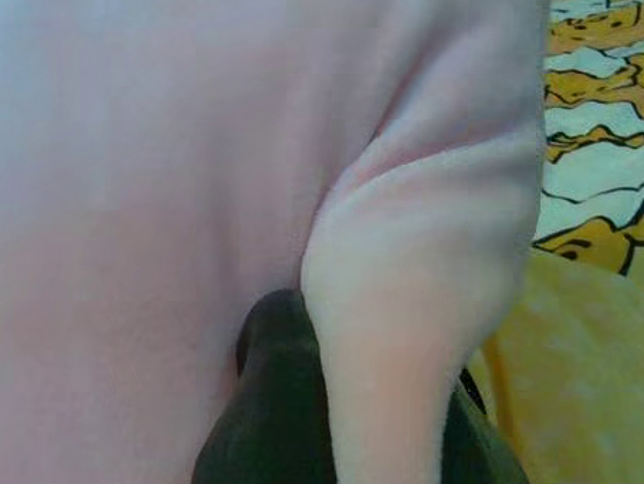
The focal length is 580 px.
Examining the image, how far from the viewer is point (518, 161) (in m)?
0.10

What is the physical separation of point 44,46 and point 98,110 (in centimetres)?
1.8

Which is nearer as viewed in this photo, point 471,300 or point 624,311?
point 471,300

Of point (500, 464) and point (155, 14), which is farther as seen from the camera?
point (155, 14)

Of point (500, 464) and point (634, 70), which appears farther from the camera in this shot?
point (634, 70)

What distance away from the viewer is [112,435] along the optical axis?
8.3cm

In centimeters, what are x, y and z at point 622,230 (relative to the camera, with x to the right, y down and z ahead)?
(21.4, -0.7, 42.1)

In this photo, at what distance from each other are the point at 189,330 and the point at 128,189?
2.5cm

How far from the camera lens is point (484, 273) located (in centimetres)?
8.5

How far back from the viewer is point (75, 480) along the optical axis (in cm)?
8.1

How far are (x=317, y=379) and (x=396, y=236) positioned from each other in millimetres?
27

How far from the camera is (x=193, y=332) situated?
90mm

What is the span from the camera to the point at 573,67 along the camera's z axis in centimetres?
72.9

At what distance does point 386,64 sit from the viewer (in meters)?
0.10

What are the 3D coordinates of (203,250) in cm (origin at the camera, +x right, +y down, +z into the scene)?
(-2.0, 0.2, 9.4)

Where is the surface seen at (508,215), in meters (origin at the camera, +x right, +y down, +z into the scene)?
(0.031, -0.004, 0.097)

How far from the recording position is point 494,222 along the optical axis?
94 millimetres

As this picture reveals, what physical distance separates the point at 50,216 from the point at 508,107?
0.08 m

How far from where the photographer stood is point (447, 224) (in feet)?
0.29

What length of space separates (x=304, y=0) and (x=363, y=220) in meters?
0.04

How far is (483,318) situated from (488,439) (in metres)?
0.02

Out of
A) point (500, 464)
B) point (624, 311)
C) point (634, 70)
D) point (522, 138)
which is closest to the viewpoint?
point (500, 464)

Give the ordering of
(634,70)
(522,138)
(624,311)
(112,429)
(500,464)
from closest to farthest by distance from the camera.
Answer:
(500,464) → (112,429) → (522,138) → (624,311) → (634,70)
